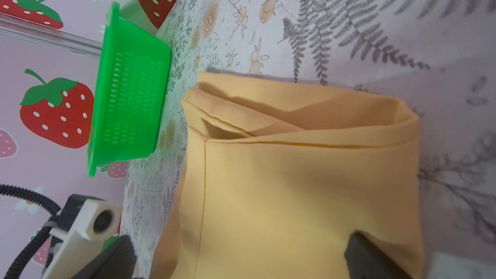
If the gripper moves 7.2 cm in the direction it points, is it still short of the tan cloth located at 301,169, or not? True or false?
false
Before grasping the tan cloth located at 301,169, what lateral and vertical alignment move is needed? Round it.
3 cm right, then 1 cm up
